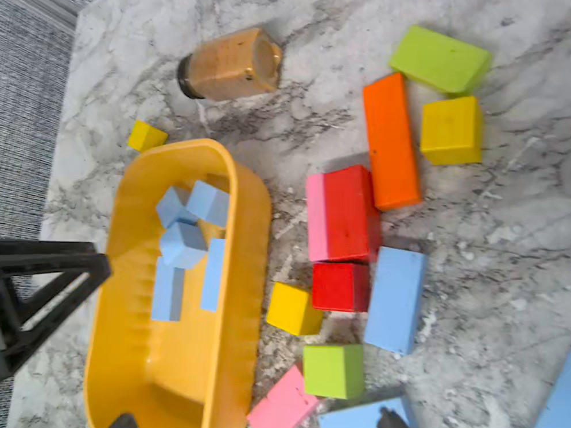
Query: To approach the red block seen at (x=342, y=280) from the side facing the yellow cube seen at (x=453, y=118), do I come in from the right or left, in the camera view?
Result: right
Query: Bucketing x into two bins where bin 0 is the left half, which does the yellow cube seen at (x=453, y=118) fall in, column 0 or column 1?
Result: column 1
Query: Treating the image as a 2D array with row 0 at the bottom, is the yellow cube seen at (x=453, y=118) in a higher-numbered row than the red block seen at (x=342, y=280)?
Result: yes
